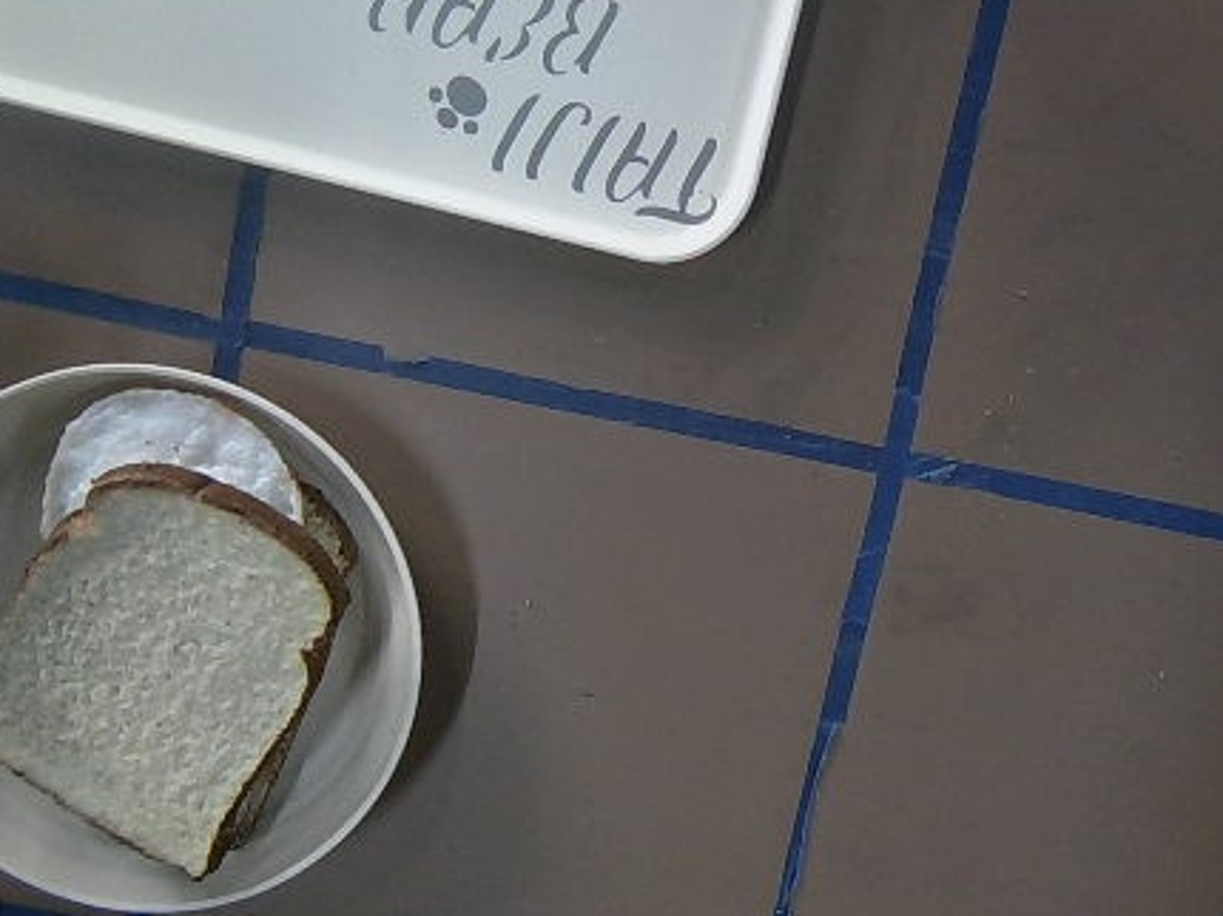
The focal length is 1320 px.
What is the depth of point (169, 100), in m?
0.46
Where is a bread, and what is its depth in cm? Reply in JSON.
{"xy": [149, 669], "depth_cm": 45.7}
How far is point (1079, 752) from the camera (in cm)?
50.1
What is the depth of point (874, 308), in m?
0.48
